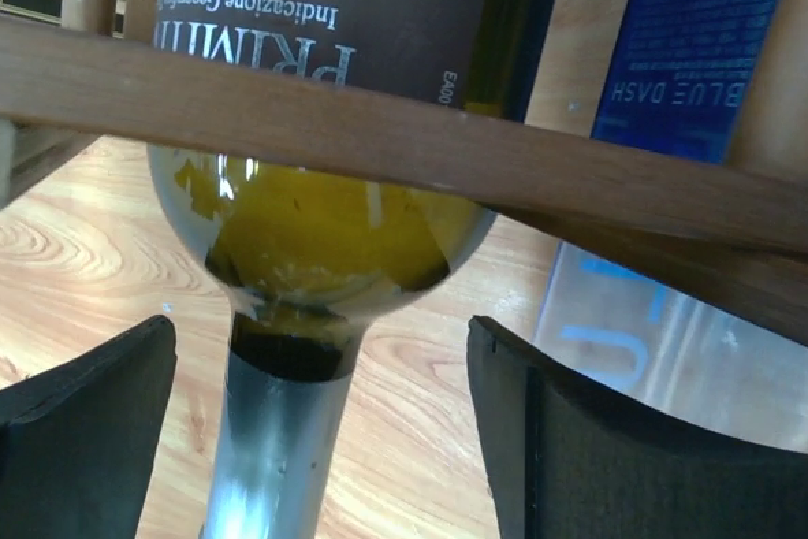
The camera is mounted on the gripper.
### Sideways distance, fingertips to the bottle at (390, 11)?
1.3 cm to the right

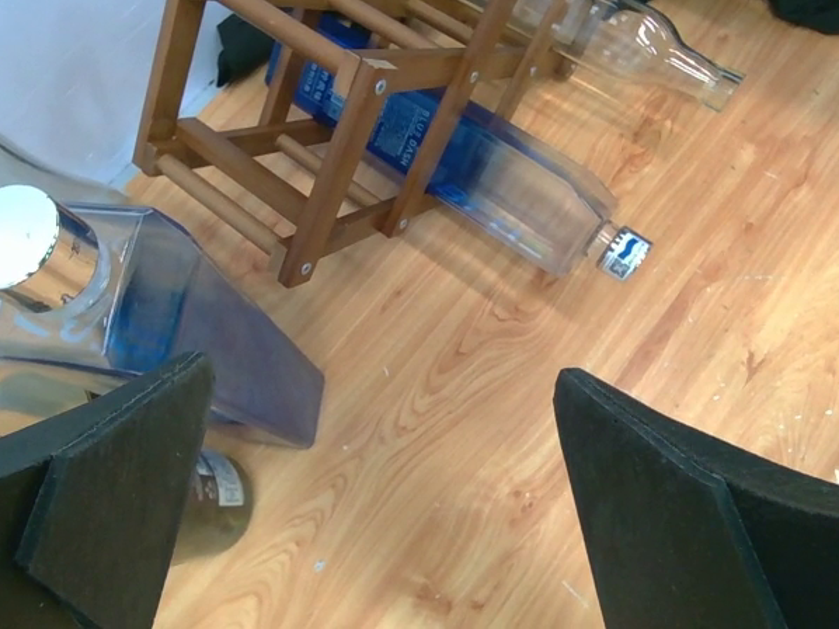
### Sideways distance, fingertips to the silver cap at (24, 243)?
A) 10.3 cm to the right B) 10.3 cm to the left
B

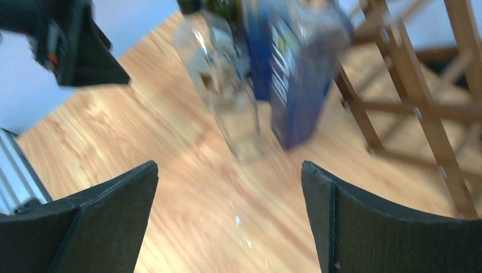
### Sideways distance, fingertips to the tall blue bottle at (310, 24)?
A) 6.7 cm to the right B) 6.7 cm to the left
A

